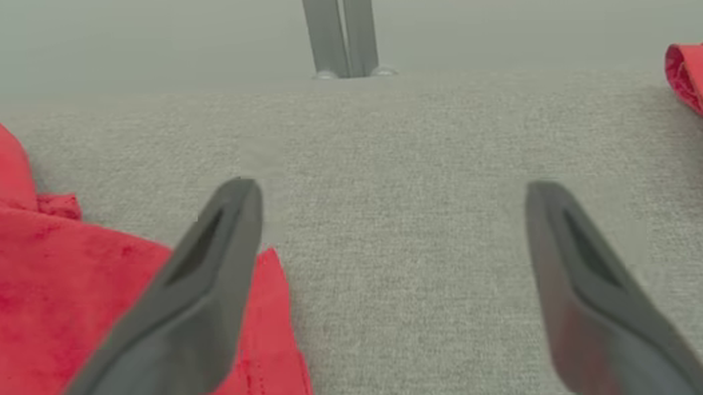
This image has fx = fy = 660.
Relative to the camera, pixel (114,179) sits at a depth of 14 inches.
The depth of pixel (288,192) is 13 inches.
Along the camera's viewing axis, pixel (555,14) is 27 inches out.
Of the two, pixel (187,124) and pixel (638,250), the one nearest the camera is pixel (638,250).
